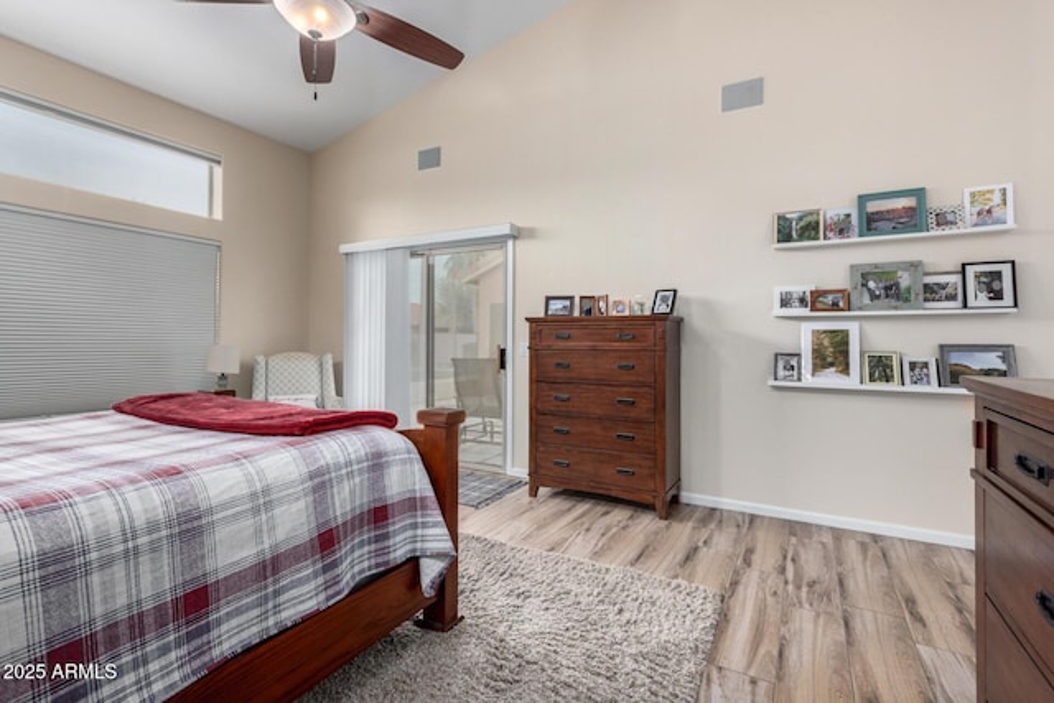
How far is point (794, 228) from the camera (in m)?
3.008
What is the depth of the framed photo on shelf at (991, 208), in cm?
258.2
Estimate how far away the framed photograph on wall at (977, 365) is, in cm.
260.9
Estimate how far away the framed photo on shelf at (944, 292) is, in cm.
268.2
